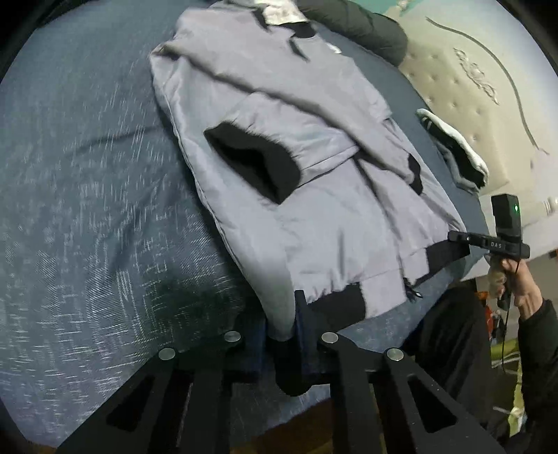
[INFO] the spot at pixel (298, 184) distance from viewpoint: 18.6 centimeters
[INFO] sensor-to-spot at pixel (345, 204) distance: 20.6 centimeters
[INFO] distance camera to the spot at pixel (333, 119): 23.5 centimeters
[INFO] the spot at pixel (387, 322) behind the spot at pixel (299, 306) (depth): 10.8 centimeters
